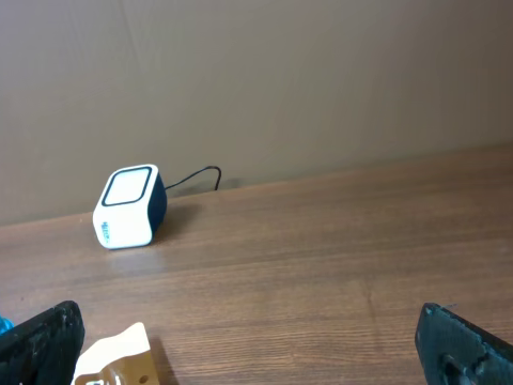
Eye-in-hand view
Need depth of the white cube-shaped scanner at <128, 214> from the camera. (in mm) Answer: The depth is 501 millimetres.
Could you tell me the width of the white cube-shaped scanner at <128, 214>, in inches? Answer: It measures about 4.3 inches.
